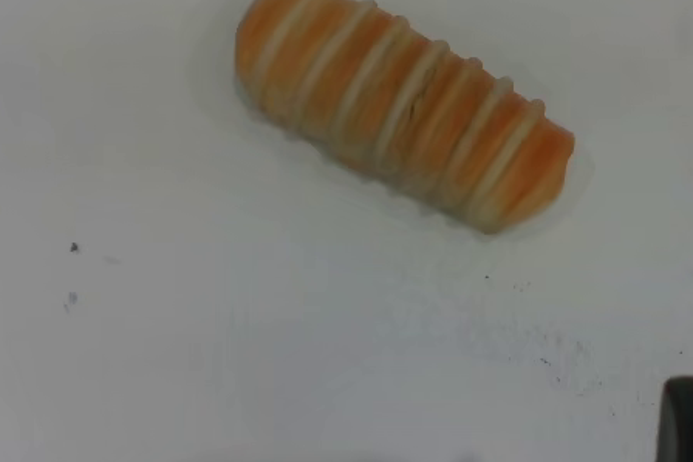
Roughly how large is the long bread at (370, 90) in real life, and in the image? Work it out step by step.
Actual size ≈ 13.2 cm
Endpoints: (242, 18), (557, 195)
Size in the image = √((557 − 242)² + (195 − 18)²) = 361 px
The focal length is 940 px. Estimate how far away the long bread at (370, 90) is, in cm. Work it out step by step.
Distance = focal length × actual size ÷ size in the image = 940 × 13.2 ÷ 361 = 34.4 cm
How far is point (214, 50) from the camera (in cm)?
38.2
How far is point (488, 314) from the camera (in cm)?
36.2
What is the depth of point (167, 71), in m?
0.376
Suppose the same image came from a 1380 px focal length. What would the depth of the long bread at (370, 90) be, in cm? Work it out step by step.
Distance = focal length × actual size ÷ size in the image = 1380 × 13.2 ÷ 361 = 50.5 cm
